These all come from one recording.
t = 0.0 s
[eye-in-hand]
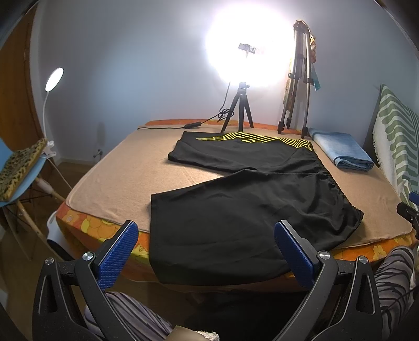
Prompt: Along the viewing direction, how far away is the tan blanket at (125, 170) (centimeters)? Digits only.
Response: 41.3

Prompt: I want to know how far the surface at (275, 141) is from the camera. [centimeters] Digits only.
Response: 52.2

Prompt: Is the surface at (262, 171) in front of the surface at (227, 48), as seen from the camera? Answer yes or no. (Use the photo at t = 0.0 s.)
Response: Yes.

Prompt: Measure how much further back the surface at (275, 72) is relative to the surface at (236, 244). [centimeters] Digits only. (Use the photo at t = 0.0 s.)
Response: 29.3

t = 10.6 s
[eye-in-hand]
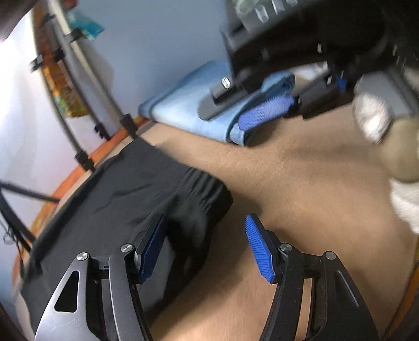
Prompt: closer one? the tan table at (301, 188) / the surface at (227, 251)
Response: surface at (227, 251)

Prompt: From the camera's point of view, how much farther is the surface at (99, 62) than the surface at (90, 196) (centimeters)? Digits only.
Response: 4.5

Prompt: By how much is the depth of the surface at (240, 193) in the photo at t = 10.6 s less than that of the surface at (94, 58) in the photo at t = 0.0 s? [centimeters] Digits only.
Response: 42.4

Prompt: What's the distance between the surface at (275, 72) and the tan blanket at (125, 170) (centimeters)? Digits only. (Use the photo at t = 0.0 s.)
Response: 67.9

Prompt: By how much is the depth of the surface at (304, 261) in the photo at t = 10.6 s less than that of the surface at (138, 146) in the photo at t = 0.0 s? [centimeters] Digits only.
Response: 47.0

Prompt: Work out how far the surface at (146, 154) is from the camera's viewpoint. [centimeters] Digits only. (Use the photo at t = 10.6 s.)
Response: 20.5

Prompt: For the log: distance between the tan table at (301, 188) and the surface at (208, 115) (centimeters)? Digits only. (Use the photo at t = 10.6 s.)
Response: 12.0

